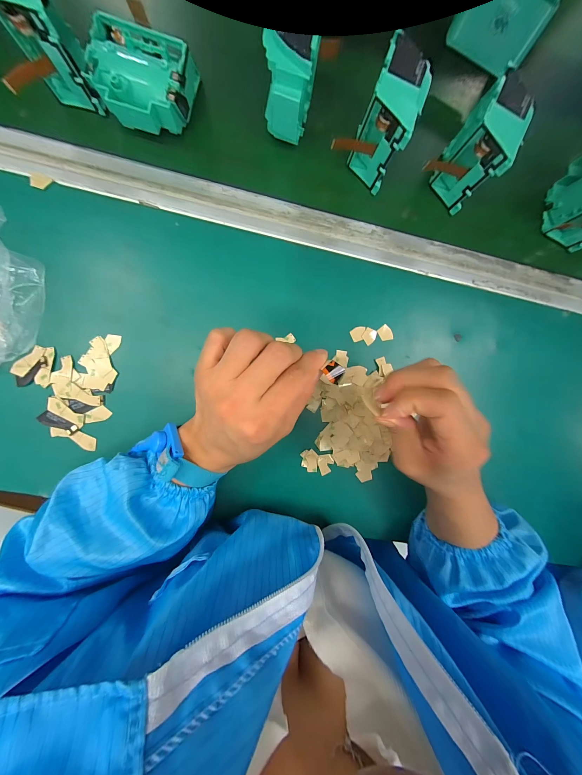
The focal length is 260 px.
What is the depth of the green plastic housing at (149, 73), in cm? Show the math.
Edges: (84, 53), (197, 94)
Real size ≈ 10.8 cm
Size in the image = sqrt((197 - 84)^2 + (94 - 53)^2) = 120 px
Depth = focal length * real size / size in the image = 260 * 10.8 / 120 = 23.4 cm
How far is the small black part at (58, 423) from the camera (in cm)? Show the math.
Edges: (39, 414), (75, 432)
Real size ≈ 3.9 cm
Size in the image = sqrt((75 - 39)^2 + (432 - 414)^2) = 40 px
Depth = focal length * real size / size in the image = 260 * 3.9 / 40 = 25.4 cm
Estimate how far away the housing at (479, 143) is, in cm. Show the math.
Edges: (528, 93), (440, 201)
Real size ≈ 13.4 cm
Size in the image = sqrt((528 - 440)^2 + (201 - 93)^2) = 139 px
Depth = focal length * real size / size in the image = 260 * 13.4 / 139 = 25.1 cm
